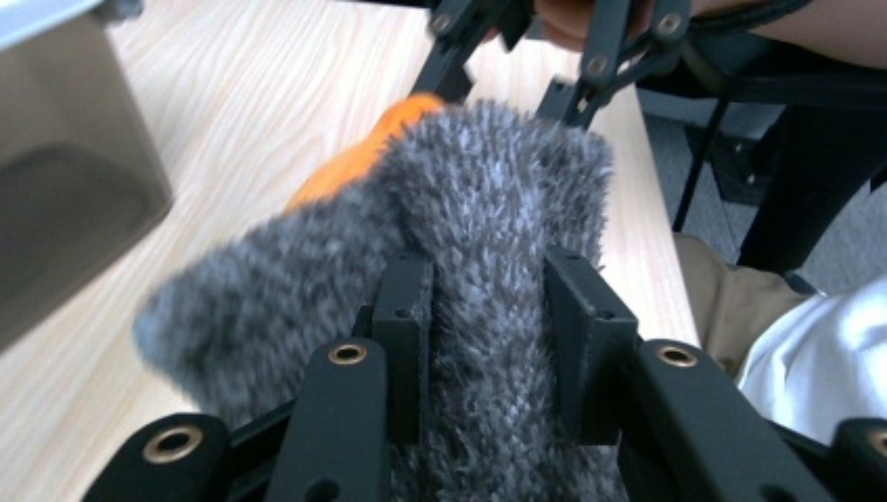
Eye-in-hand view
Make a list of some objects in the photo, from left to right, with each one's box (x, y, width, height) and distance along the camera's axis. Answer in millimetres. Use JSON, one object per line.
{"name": "gray plastic bin", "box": [0, 0, 172, 349], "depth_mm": 208}
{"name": "black chair", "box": [640, 33, 247, 239], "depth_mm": 372}

